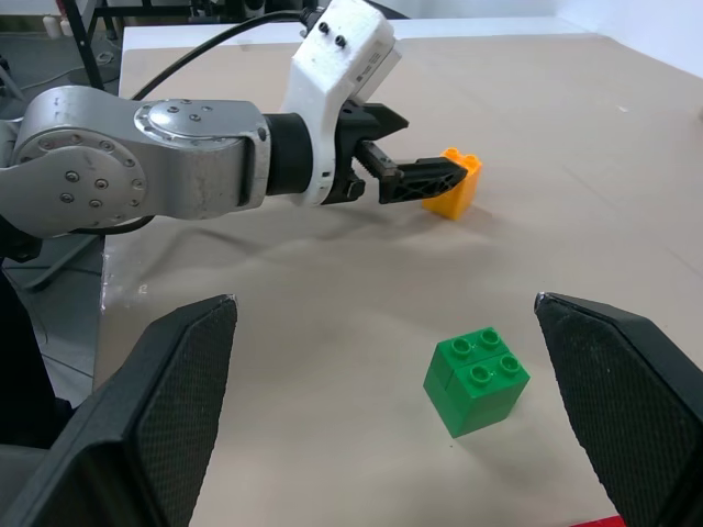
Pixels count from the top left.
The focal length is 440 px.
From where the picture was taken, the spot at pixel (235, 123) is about 0.219 m away.
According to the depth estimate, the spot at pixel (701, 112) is 0.523 m from the camera.
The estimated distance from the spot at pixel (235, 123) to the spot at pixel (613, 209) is 0.301 m.
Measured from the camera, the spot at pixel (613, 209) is 0.346 m away.
